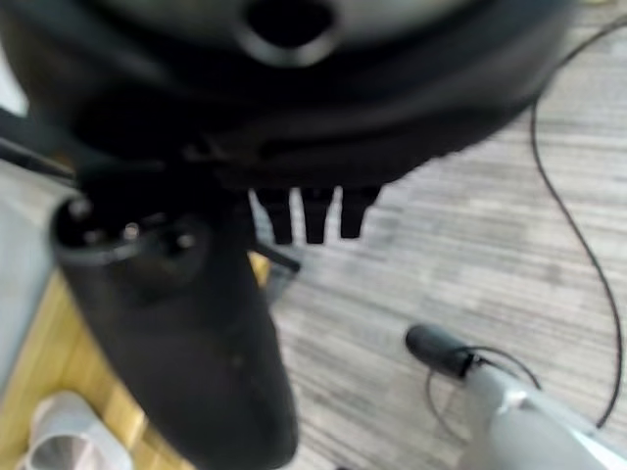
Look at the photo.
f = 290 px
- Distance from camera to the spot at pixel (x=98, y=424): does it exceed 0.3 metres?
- yes
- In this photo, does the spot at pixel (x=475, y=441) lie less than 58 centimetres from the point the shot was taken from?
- yes
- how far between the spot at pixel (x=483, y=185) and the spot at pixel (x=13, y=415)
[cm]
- approximately 91 centimetres
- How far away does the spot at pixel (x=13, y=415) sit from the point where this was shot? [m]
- approximately 0.47 metres
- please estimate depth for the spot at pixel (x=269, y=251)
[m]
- approximately 0.58 metres
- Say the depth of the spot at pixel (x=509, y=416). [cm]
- approximately 25 centimetres
